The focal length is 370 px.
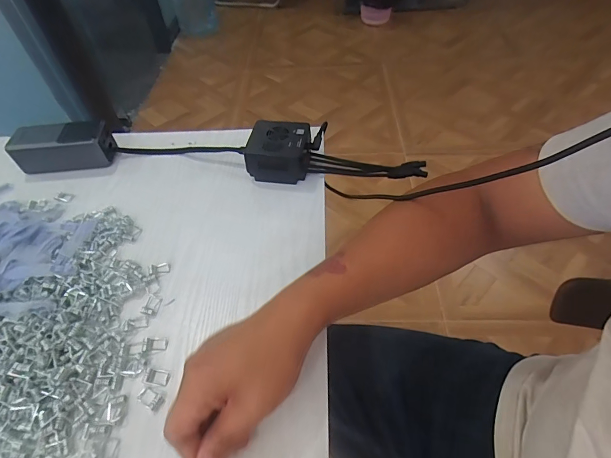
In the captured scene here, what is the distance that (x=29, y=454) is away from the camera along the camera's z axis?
0.307 metres

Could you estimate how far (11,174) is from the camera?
53.4cm

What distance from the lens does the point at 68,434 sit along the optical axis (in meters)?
0.315

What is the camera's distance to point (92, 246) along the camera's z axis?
0.442 meters

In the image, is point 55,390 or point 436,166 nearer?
point 55,390

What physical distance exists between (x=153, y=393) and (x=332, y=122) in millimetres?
1526

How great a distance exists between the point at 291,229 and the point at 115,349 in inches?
9.03

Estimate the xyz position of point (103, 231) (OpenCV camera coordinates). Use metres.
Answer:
(-0.248, 0.003, 0.455)

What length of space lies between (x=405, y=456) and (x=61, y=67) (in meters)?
1.596

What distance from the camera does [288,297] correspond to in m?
0.312

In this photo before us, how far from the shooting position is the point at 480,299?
1.201 metres

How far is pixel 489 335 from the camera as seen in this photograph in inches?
43.95

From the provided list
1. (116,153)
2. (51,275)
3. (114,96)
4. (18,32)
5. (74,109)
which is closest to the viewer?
(51,275)

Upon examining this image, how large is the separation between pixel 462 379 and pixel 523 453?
0.395 ft

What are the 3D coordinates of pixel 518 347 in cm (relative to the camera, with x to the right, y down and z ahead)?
(63.2, 35.2, 111.4)

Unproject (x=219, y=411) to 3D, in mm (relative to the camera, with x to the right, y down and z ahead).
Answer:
(-63, 133, 272)

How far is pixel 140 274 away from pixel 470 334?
3.387 ft

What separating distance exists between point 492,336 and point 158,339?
41.15 inches

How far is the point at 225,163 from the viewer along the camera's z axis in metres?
0.537

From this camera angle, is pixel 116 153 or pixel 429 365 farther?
pixel 116 153

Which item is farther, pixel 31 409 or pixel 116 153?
pixel 116 153

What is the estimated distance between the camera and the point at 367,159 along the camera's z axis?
1.652 m

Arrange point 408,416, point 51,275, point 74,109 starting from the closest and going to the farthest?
point 51,275 → point 408,416 → point 74,109
